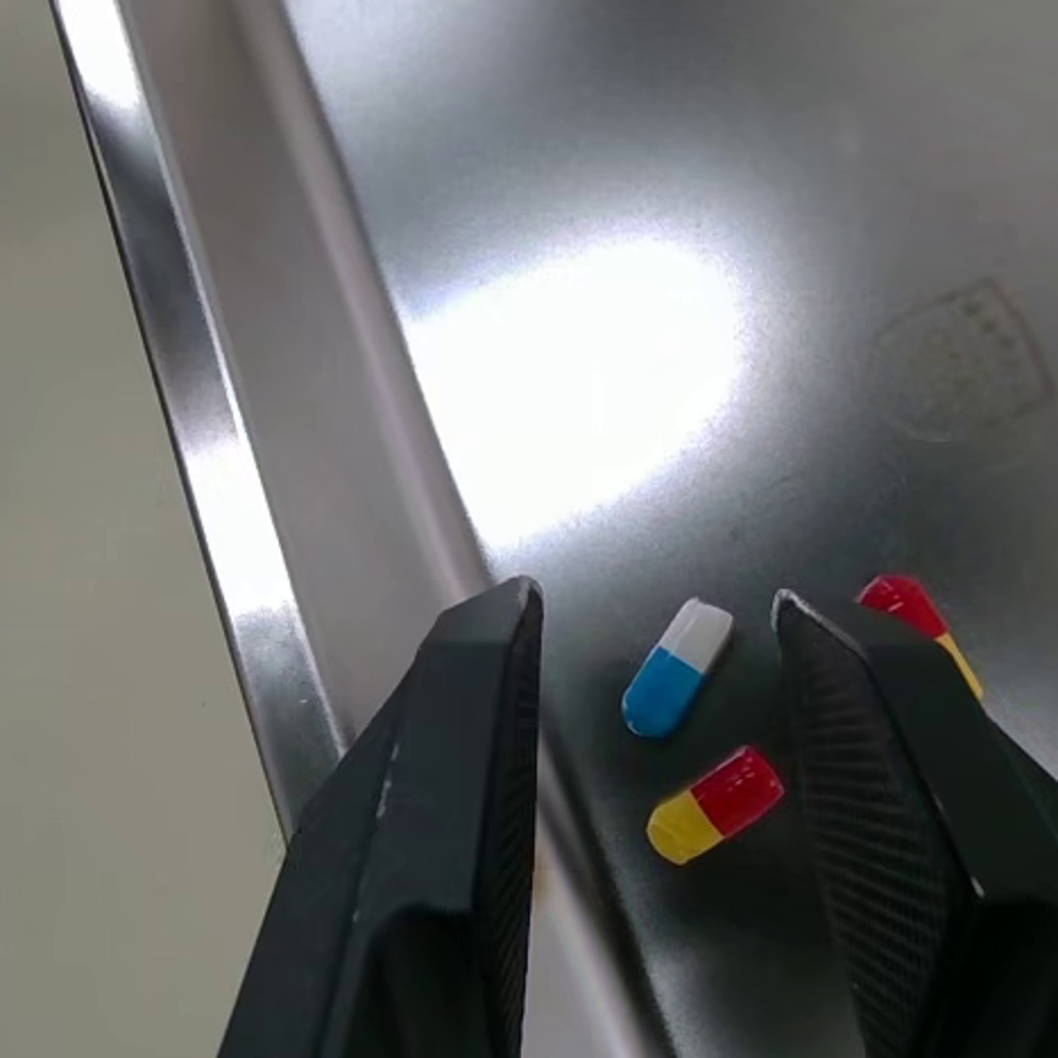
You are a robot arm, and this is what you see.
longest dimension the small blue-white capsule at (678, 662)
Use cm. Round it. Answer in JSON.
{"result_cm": 2}
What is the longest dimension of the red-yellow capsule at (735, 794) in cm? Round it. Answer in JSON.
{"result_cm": 2}
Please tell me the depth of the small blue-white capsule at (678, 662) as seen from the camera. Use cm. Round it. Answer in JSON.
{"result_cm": 12}
